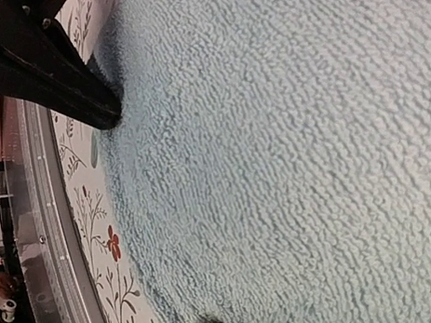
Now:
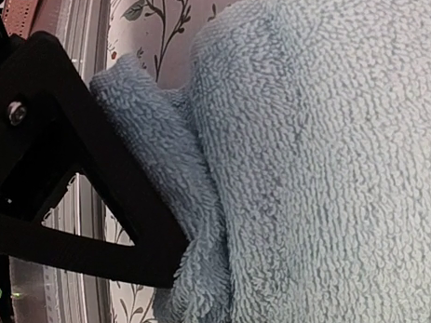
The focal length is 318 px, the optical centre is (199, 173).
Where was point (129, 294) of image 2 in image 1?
[108, 288]
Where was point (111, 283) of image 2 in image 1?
[98, 289]
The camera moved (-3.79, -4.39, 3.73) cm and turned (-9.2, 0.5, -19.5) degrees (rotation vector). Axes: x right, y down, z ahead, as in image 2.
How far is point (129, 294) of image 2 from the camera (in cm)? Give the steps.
Same point in image 1: (108, 288)
Lens distortion: too large to triangulate
Depth by eye ≈ 15.3 cm
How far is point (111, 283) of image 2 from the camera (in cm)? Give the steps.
Same point in image 1: (98, 289)
Lens distortion: too large to triangulate
Depth by eye ≈ 17.0 cm
